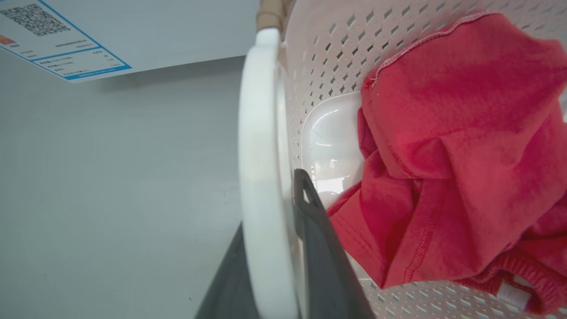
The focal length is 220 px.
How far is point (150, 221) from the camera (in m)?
0.221
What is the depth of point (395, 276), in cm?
16.1
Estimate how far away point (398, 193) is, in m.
0.172
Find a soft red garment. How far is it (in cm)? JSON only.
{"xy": [452, 214], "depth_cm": 14.9}
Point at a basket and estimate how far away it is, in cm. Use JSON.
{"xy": [317, 50], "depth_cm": 15.1}
